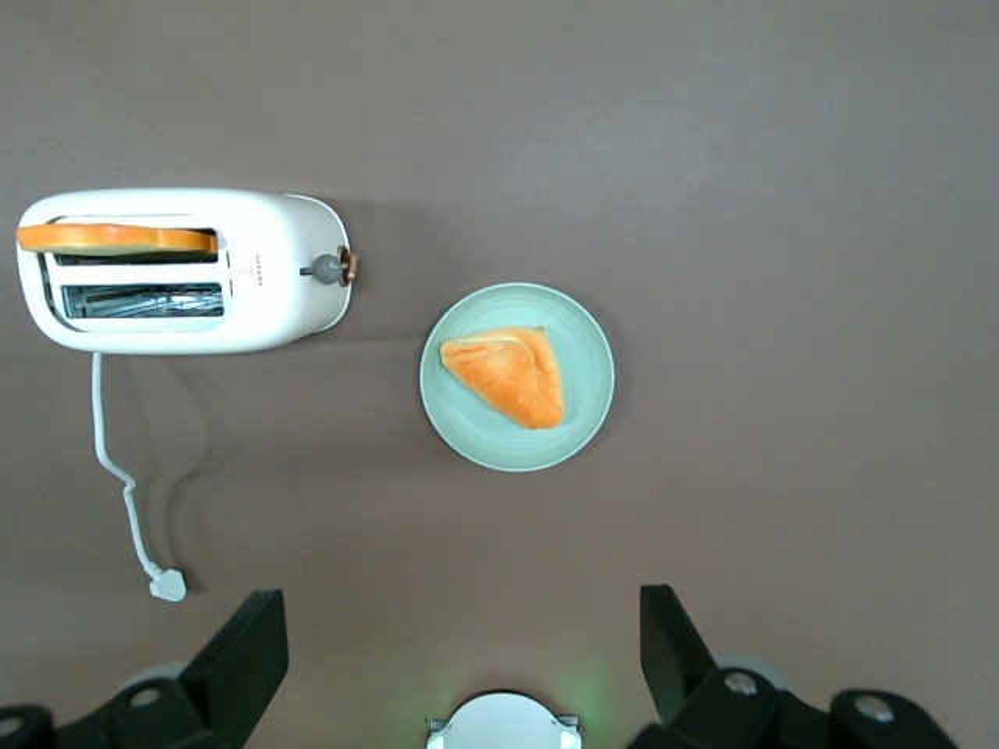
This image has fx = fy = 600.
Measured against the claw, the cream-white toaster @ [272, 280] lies left.
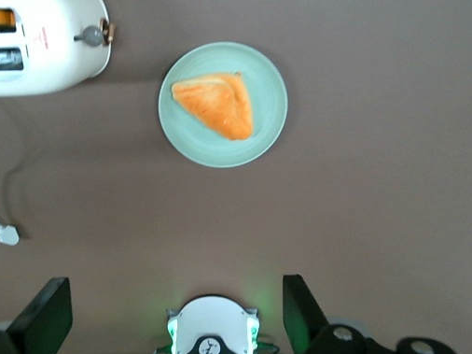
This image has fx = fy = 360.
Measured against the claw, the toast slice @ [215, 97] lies right.
